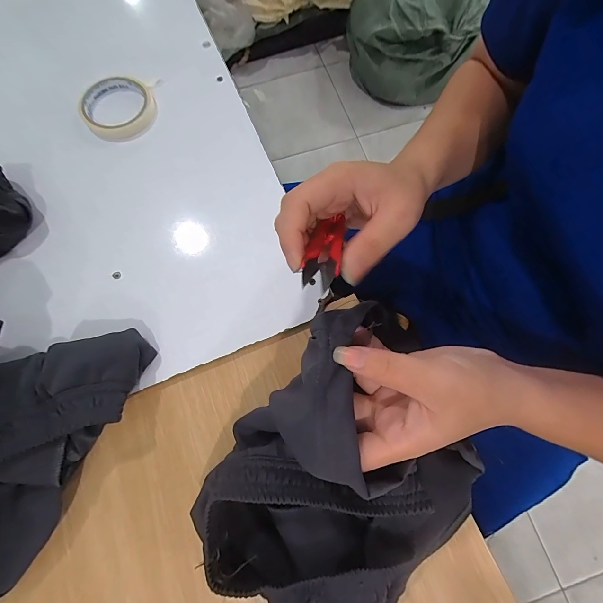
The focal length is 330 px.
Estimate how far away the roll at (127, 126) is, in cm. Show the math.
Endpoints: (78, 109), (157, 109)
Real size ≈ 10.2 cm
Apparent size = 157 - 78 = 79 px
Depth = focal length · real size / apparent size = 330 · 10.2 / 79 = 42.6 cm
